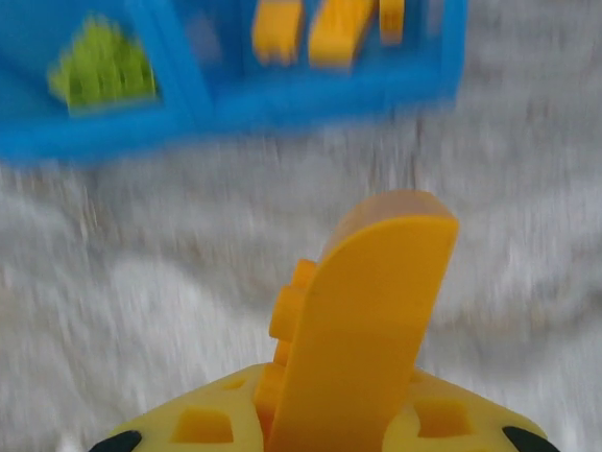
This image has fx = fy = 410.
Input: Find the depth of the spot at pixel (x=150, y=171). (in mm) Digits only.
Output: 304
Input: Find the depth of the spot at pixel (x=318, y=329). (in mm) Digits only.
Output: 64
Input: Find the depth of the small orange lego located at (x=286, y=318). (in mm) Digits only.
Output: 71
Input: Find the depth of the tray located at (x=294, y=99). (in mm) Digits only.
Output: 233
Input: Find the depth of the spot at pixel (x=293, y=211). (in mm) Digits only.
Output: 275
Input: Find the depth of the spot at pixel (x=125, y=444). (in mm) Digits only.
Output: 61
